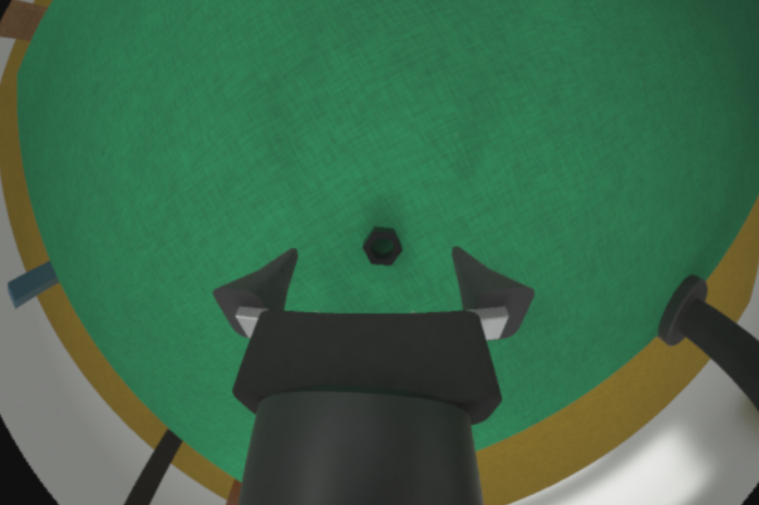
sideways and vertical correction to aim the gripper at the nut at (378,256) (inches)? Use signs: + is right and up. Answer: (+0.1, -0.4)
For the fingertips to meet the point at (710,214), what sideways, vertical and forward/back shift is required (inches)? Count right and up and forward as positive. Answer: (+14.8, +0.1, +1.1)
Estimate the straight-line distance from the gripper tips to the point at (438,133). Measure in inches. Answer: 2.9
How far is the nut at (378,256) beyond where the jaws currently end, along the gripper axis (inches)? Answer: 0.4
